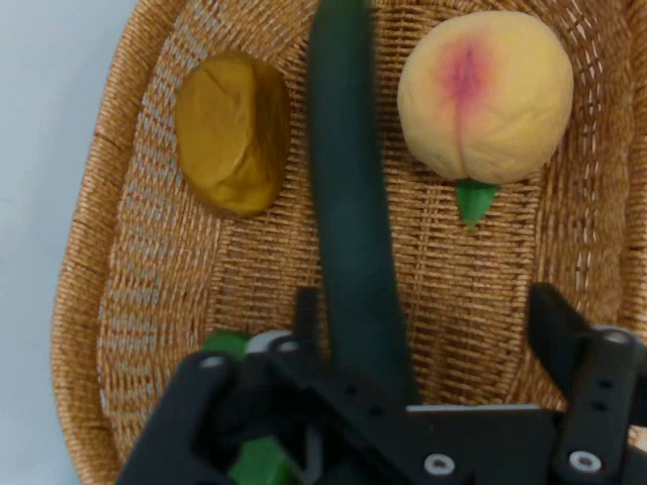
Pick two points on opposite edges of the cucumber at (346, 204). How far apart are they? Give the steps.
True span ≈ 3.2 cm
Edge pixels: (315, 208), (386, 199)
Span in pixels = √((386 − 315)² + (208 − 199)²) = 72 px
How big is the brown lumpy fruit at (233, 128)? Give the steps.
True span ≈ 8.7 cm
Edge pixels: (233, 52), (233, 215)
Span in pixels = 215 − 52 = 163 px
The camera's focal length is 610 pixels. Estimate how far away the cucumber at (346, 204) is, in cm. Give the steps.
Distance = focal length × true span / span in pixels = 610 × 3.2 / 72 = 27.1 cm
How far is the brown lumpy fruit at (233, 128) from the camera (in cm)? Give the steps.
Distance = focal length × true span / span in pixels = 610 × 8.7 / 163 = 32.6 cm
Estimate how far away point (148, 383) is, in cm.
33.1
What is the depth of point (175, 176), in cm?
34.8
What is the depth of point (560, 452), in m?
0.098
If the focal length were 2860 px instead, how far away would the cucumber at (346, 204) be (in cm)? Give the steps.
Distance = focal length × true span / span in pixels = 2860 × 3.2 / 72 = 127.1 cm
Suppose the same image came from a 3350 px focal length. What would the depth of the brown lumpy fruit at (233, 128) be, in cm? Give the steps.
Distance = focal length × true span / span in pixels = 3350 × 8.7 / 163 = 178.8 cm
